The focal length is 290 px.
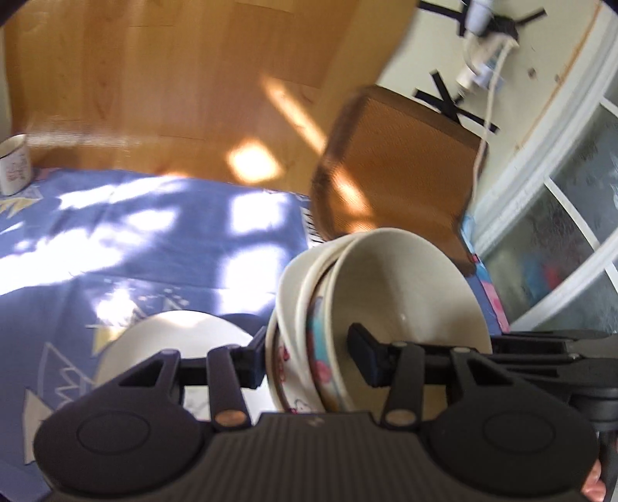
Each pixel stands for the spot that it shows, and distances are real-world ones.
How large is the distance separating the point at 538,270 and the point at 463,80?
469mm

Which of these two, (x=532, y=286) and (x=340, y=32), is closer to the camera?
(x=340, y=32)

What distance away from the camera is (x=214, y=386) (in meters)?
0.073

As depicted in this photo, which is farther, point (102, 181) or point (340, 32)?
point (102, 181)

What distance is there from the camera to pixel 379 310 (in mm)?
185

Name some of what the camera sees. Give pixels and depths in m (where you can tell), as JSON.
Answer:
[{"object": "white mug", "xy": [16, 162]}, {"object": "brown woven tray", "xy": [394, 170], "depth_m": 0.534}, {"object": "white plate", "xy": [182, 340], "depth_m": 0.255}, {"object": "wooden panel", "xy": [174, 77], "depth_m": 0.367}, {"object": "blue cloth", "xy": [155, 239], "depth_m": 0.352}]

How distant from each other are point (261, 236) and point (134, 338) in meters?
0.239

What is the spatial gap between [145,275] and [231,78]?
34.2 centimetres

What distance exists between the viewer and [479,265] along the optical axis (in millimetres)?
587

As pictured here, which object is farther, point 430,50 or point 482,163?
point 482,163

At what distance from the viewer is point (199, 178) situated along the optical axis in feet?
1.538

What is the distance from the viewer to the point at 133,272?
1.014 ft

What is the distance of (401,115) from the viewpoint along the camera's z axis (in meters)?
0.455

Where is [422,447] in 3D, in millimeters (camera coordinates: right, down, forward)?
(23, 39, 49)

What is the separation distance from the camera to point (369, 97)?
0.431 metres

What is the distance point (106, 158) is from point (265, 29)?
36.9 centimetres

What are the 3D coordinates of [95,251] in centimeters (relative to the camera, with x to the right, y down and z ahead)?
(-29.6, -1.8, 30.3)

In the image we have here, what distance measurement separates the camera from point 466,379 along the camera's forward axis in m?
0.071
